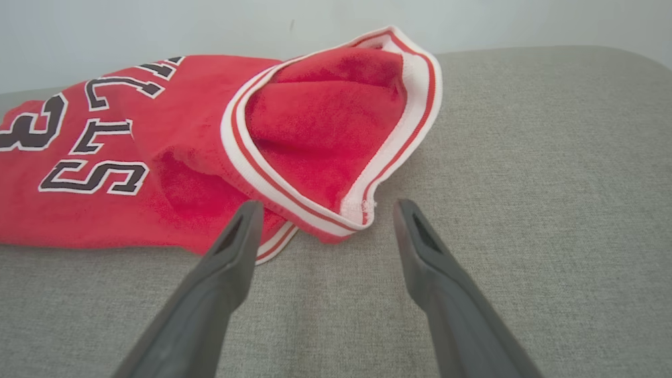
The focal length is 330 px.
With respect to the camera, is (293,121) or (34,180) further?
(34,180)

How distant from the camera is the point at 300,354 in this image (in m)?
0.155

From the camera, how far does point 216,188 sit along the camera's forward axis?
7.23 inches

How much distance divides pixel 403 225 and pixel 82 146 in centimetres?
22.1

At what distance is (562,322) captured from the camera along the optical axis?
0.497 feet

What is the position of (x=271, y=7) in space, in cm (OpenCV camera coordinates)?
(-9.7, -27.1, 47.8)

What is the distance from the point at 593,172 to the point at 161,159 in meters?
0.264

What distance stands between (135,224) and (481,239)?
198mm

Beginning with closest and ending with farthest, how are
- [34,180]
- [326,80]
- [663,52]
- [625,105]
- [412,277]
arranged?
1. [412,277]
2. [326,80]
3. [34,180]
4. [625,105]
5. [663,52]

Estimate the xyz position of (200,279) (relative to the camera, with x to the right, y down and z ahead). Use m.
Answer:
(-0.031, 0.021, 0.076)

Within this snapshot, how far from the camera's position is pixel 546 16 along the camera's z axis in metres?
0.456

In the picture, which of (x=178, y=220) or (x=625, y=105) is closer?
(x=178, y=220)

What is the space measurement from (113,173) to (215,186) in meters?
0.076

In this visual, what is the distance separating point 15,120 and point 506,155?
345mm

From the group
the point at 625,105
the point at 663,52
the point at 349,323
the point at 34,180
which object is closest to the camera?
the point at 349,323

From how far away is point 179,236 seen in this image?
0.605 ft

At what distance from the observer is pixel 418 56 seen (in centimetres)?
16.8

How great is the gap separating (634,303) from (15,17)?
2.728ft

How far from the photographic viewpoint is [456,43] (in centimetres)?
49.4

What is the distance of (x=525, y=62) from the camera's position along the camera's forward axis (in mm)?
333

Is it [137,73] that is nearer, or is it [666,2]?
[137,73]

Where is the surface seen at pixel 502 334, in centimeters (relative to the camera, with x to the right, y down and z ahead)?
(3.2, 2.8, 6.4)

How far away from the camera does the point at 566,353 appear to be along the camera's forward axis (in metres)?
0.144
